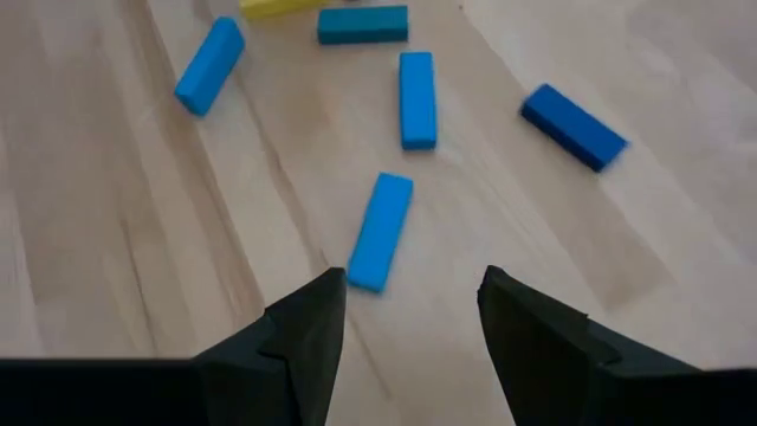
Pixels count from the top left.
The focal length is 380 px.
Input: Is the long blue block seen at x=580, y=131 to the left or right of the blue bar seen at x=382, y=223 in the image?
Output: right
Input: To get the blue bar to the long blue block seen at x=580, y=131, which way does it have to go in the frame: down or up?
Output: up
